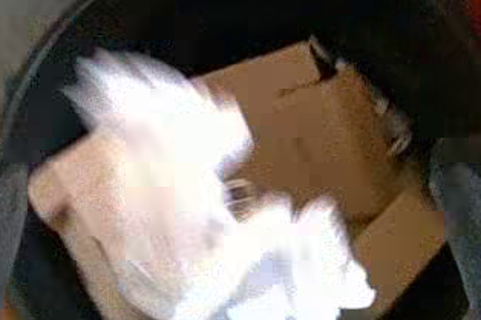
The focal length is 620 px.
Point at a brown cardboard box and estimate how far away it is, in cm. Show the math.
Position in the image: (399, 244)
Opposite edges: (354, 250), (403, 292)
Apparent size = √((403 - 354)² + (292 - 250)²) = 65 px
Real size ≈ 3.3 cm
Distance from the camera = focal length × real size / apparent size = 620 × 3.3 / 65 = 31.5 cm
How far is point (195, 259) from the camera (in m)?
0.32
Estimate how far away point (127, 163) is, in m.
0.35
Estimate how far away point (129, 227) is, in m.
0.34
